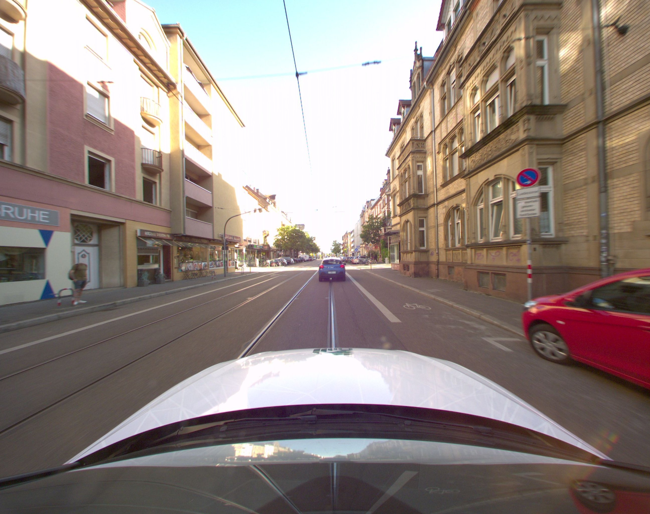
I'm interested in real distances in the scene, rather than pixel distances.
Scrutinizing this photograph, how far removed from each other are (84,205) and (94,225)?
1661mm

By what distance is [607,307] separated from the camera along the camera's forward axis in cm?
286

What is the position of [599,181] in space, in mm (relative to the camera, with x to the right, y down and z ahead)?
(6632, -1786, 5971)

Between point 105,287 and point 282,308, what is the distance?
11.5m

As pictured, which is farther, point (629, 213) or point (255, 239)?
point (255, 239)

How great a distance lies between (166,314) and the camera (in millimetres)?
7000

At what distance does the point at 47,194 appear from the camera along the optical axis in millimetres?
9634

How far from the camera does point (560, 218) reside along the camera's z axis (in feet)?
22.7

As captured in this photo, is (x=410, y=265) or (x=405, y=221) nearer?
(x=410, y=265)

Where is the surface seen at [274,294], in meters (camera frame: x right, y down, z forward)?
(-2.31, 1.61, 10.17)

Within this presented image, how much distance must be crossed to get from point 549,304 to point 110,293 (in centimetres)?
1580

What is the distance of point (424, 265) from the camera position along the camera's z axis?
53.1 ft

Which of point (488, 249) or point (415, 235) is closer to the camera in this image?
point (488, 249)

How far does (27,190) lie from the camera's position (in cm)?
897

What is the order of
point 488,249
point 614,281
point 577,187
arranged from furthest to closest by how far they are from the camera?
point 488,249
point 577,187
point 614,281

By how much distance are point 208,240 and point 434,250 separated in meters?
18.7

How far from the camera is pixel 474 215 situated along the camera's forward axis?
963 cm

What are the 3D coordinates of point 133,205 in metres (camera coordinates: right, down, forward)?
(-11.18, -2.84, 13.89)

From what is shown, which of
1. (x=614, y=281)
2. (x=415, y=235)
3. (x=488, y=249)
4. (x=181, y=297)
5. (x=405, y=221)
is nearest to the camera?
(x=614, y=281)

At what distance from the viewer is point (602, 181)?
5957 millimetres

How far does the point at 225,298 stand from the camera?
31.2ft

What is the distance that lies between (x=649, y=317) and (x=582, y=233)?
17.6 feet

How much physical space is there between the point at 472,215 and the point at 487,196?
1.00m
